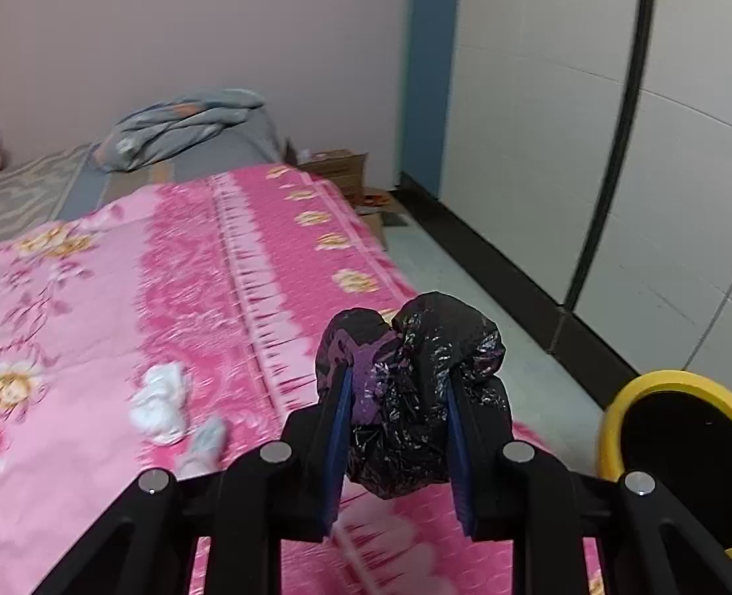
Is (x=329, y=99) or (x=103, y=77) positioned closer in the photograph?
(x=103, y=77)

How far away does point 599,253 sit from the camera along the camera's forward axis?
891mm

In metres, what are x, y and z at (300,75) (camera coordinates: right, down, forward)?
(-0.285, -0.899, 1.467)

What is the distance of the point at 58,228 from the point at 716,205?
4.231 ft

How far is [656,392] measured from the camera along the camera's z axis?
1.329ft

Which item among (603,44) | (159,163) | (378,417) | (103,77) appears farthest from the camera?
(103,77)

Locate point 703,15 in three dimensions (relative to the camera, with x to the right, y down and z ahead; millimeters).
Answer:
(633, -530, 419)

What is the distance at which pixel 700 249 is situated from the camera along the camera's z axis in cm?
61.3

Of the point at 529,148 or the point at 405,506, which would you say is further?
the point at 529,148

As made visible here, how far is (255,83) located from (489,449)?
1.677m

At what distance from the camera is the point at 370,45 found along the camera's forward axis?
1473mm

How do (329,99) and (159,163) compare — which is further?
(329,99)

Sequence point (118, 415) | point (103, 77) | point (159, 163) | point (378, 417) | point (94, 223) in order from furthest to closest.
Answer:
point (103, 77), point (159, 163), point (94, 223), point (118, 415), point (378, 417)

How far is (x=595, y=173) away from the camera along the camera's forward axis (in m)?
0.839

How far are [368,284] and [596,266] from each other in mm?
721

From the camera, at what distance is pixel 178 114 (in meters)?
1.038

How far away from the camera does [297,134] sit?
1621mm

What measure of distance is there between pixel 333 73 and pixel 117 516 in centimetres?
174.5

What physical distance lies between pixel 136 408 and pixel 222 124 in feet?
3.665

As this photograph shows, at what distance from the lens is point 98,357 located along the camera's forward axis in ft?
1.207

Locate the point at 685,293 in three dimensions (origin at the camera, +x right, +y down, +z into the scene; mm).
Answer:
(676, 3, 670)

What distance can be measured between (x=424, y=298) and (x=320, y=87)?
65.31 inches

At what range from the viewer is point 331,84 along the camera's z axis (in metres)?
1.532
